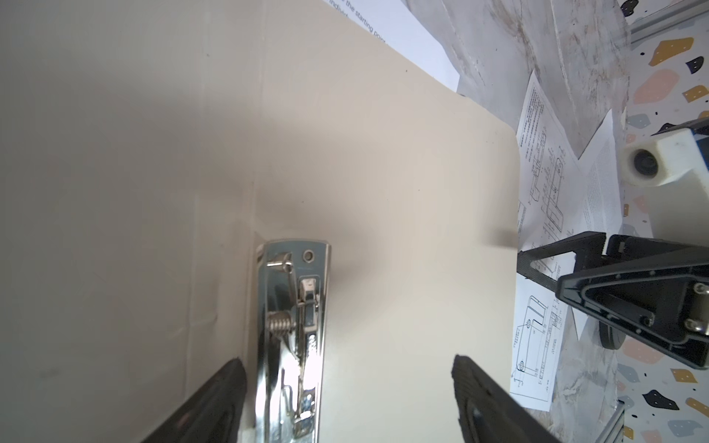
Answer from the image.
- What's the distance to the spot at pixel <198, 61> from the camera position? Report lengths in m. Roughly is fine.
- 0.09 metres
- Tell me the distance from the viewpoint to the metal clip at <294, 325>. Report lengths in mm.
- 110 millimetres
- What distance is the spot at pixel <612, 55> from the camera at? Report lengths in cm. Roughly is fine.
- 41 centimetres
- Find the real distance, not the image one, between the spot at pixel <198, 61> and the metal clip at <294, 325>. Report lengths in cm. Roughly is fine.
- 11 centimetres
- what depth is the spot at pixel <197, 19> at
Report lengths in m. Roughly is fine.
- 0.09 metres
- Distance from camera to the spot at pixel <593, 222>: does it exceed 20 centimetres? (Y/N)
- Y
